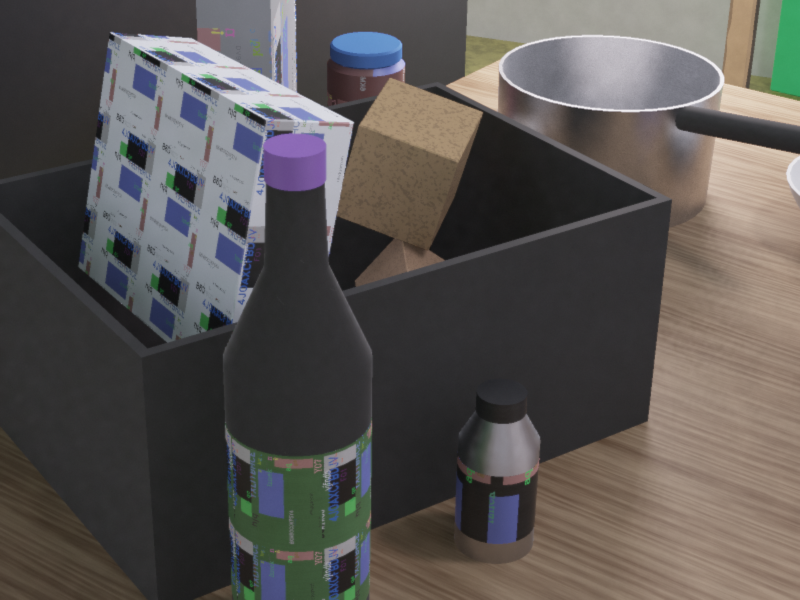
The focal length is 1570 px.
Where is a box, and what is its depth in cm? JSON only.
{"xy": [407, 163], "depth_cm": 104.0}
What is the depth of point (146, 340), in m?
1.14
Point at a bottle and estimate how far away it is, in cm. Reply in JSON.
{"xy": [497, 476], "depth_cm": 92.0}
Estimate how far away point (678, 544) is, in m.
0.97
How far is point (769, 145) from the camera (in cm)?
124.3
